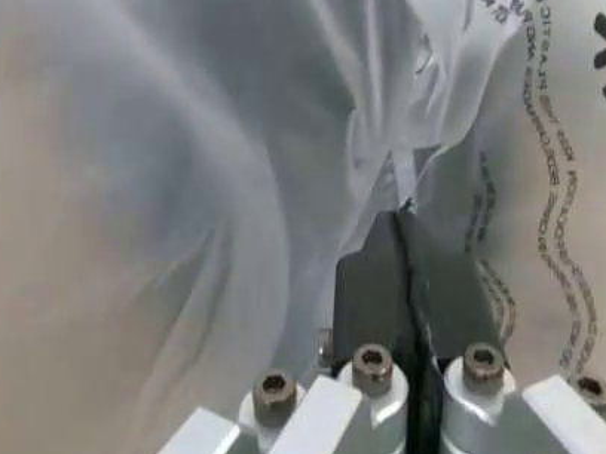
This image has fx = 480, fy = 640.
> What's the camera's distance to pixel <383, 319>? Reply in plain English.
About 4 inches.
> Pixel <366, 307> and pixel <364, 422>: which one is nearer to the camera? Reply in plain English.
I'd say pixel <364, 422>.
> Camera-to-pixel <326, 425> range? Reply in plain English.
Depth: 3 inches.
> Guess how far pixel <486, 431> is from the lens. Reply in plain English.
3 inches or so.
